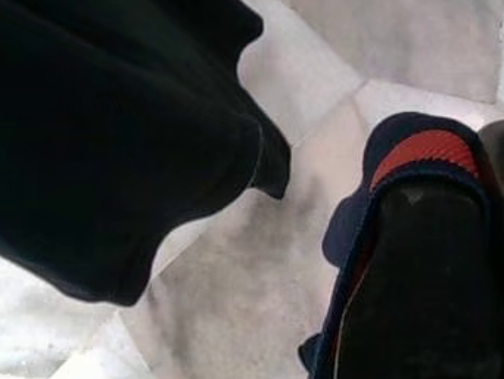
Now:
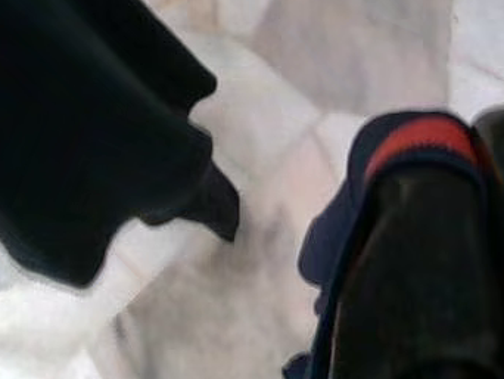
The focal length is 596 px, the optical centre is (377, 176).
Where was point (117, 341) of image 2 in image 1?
[149, 308]
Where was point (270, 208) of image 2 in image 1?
[304, 180]
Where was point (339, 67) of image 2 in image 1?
[383, 28]
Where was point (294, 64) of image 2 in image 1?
[334, 24]
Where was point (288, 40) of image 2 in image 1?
out of view
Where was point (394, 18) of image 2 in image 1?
out of view
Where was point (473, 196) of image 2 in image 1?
on the gripper
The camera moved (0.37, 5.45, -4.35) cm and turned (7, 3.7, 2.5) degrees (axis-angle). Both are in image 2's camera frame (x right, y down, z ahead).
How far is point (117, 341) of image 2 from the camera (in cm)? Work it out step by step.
In image 1: (149, 308)
Lens distortion: small
Corrected for the turn = (149, 308) rotated by (-7, -3.7, -2.5) degrees = (102, 403)
Shift in y = 403 - 341 = 62 px
Pixels from centre = 403 - 176 = 227 px
Depth = (focal length × move down - pixels from centre × move ahead) / shift = (596 × 5.45 - 227 × (-4.35)) / 62 = (3248.2 - (-987.45)) / 62 = 4235.65 / 62 = 68.3 cm
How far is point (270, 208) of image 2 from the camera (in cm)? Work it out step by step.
In image 1: (304, 180)
Lens distortion: small
Corrected for the turn = (304, 180) rotated by (-7, -3.7, -2.5) degrees = (266, 258)
Shift in y = 258 - 208 = 50 px
Pixels from centre = 258 - 176 = 82 px
Depth = (focal length × move down - pixels from centre × move ahead) / shift = (596 × 5.45 - 82 × (-4.35)) / 50 = (3248.2 - (-356.7)) / 50 = 3604.9 / 50 = 72.1 cm
